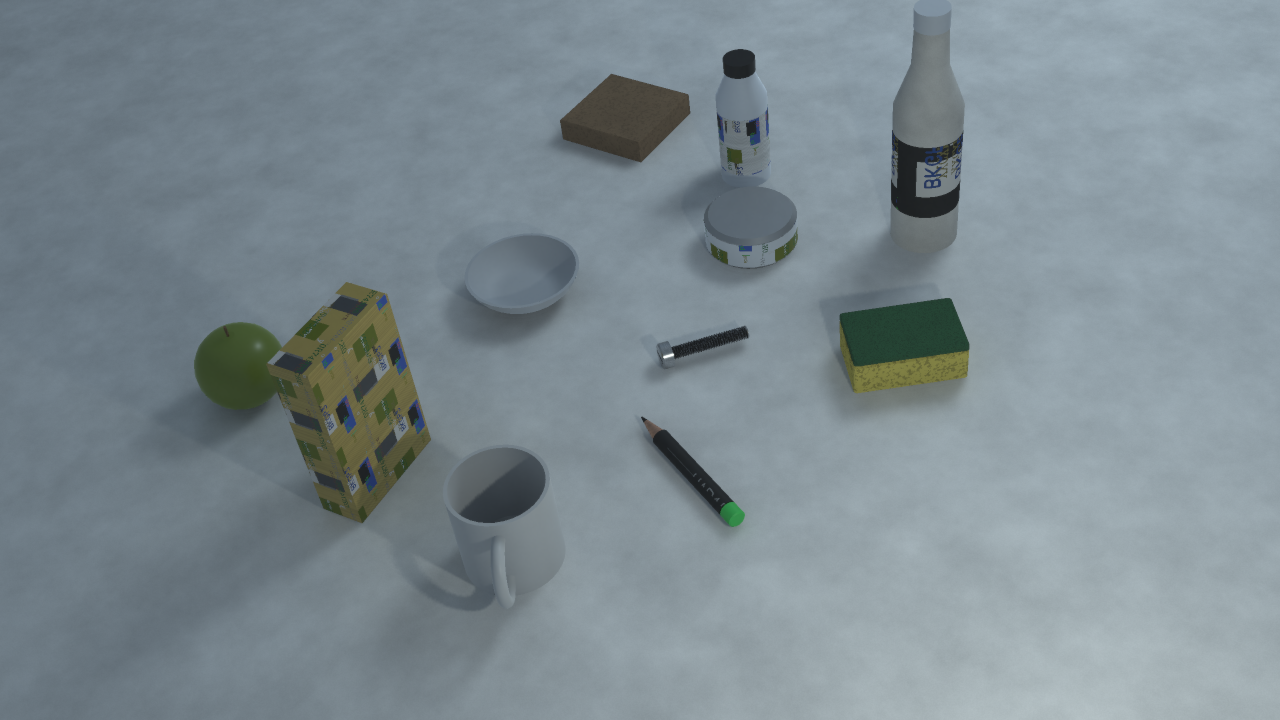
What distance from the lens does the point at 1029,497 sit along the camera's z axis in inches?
41.58

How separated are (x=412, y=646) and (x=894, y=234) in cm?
57.2

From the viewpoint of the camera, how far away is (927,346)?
1131 millimetres

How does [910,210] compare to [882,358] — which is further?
[910,210]

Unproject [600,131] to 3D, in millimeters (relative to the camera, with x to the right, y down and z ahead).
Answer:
(-40, -230, 1422)

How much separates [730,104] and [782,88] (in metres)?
0.197

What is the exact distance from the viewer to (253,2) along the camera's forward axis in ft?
5.741

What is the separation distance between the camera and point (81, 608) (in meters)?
1.075

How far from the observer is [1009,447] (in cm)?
109.4

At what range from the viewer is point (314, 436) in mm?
1050

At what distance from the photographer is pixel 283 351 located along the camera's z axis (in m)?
1.019

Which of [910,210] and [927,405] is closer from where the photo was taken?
[927,405]

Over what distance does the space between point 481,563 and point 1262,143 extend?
84.6 centimetres

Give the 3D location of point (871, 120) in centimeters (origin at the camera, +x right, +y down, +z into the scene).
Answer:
(23.4, -24.2, 142.9)

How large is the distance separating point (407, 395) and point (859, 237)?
448 millimetres

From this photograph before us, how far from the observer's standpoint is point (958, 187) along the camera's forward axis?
124.1 centimetres
